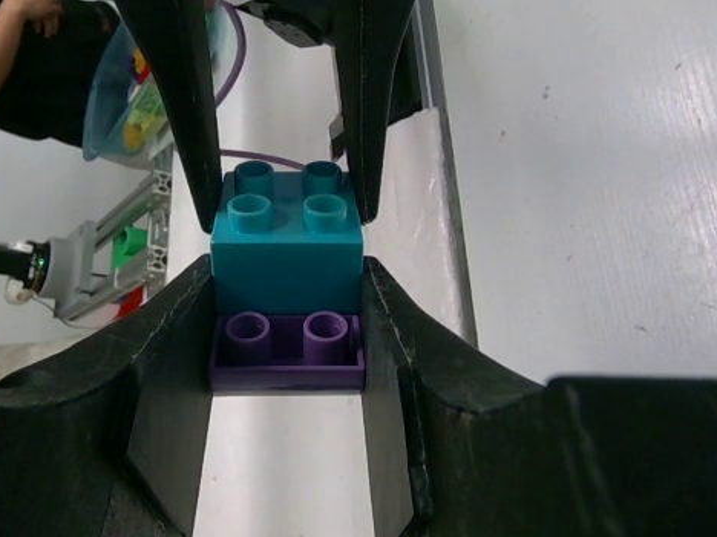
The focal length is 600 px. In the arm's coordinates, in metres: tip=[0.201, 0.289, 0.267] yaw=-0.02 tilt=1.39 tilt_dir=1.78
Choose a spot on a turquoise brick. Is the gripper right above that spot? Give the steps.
Turquoise brick: at (288, 248)
Spot straight below the gripper: (709, 355)
Offset right in the picture ≈ 0.023 m, ignoring height (the point only appears left of the landing spot because of the viewpoint)
Offset up in the picture ≈ -0.005 m, ignoring height (the point only appears above the landing spot because of the viewpoint)
Picture right, in the arm's axes = (cos(yaw), sin(yaw)) = (cos(-0.02), sin(-0.02)) = (1.000, -0.020)
Picture up, in the arm's axes = (-sin(yaw), cos(yaw)) = (0.020, 1.000)
Move = offset right * picture right + offset up * picture up = 0.023 * (1.000, -0.020) + (-0.005) * (0.020, 1.000) = (0.023, -0.005) m
New position = tip + move = (0.201, 0.289) + (0.023, -0.005) = (0.224, 0.284) m
Distance to move = sqrt(0.023^2 + (-0.005)^2) = 0.024 m
Lined up (within 0.02 m)? 0.024 >= 0.02, so no
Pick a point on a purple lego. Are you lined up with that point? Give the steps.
Purple lego: at (291, 351)
Spot straight below the gripper: (709, 355)
Offset right in the picture ≈ 0.013 m, ignoring height (the point only appears left of the landing spot because of the viewpoint)
Offset up in the picture ≈ -0.023 m
Picture right, in the arm's axes = (cos(yaw), sin(yaw)) = (cos(-0.02), sin(-0.02)) = (1.000, -0.020)
Picture up, in the arm's axes = (-sin(yaw), cos(yaw)) = (0.020, 1.000)
Move = offset right * picture right + offset up * picture up = 0.013 * (1.000, -0.020) + (-0.023) * (0.020, 1.000) = (0.013, -0.023) m
New position = tip + move = (0.201, 0.289) + (0.013, -0.023) = (0.214, 0.266) m
Distance to move = sqrt(0.013^2 + (-0.023)^2) = 0.026 m
Lined up (within 0.02 m)? 0.026 >= 0.02, so no
